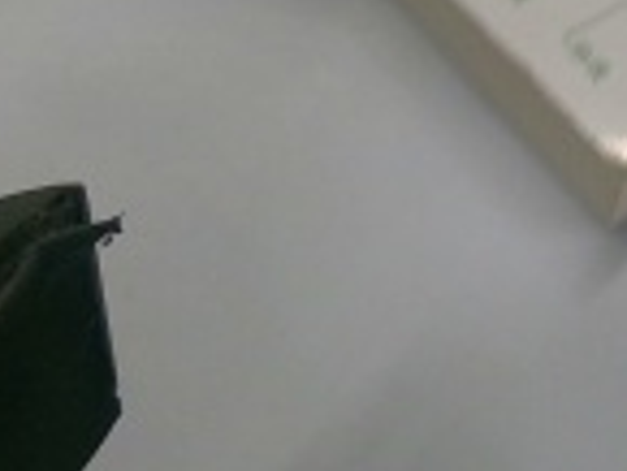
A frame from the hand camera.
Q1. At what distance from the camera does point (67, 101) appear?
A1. 18.0 centimetres

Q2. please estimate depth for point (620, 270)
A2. 15.4 centimetres

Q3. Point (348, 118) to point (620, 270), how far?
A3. 5.6 centimetres

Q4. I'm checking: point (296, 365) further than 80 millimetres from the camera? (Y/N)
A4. Y

